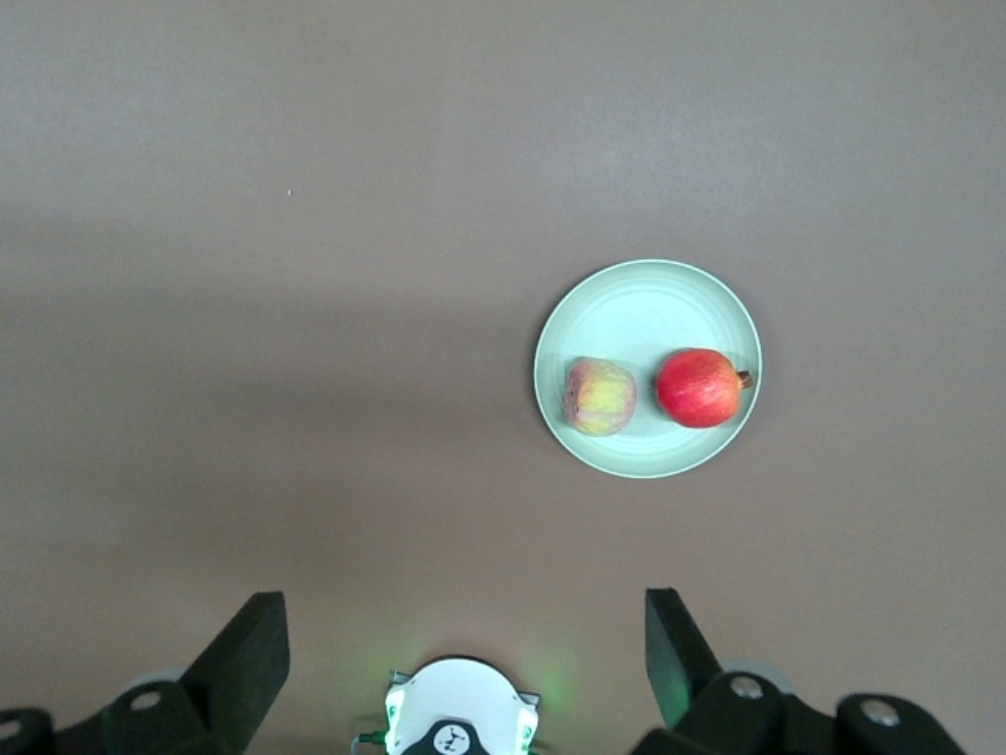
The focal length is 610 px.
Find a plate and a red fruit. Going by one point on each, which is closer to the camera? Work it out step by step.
Plate: pixel (640, 310), depth: about 60.8 cm
Red fruit: pixel (700, 386), depth: about 54.8 cm
Compare the depths: 54.8 < 60.8
Closer: red fruit
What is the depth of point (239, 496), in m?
0.700
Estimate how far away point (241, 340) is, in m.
0.653
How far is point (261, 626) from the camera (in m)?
0.133
